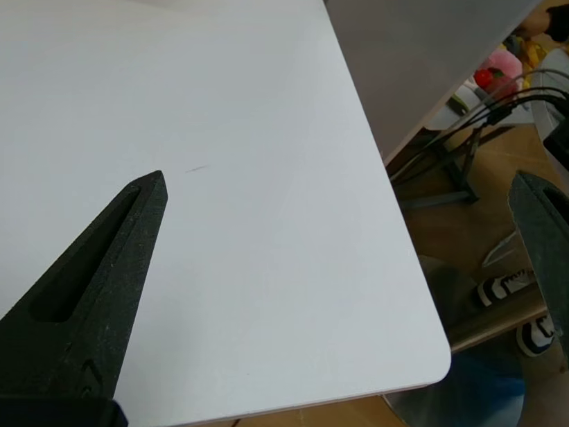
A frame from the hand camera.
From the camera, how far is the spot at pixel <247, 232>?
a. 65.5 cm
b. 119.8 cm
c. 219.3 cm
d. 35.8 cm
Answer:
d. 35.8 cm
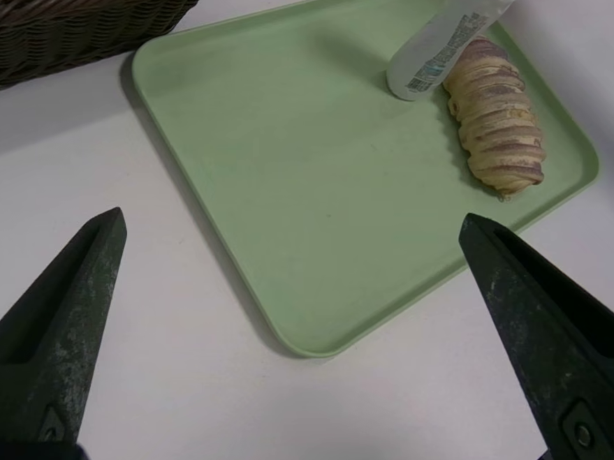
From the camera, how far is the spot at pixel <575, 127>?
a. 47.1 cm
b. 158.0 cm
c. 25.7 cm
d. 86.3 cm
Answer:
a. 47.1 cm
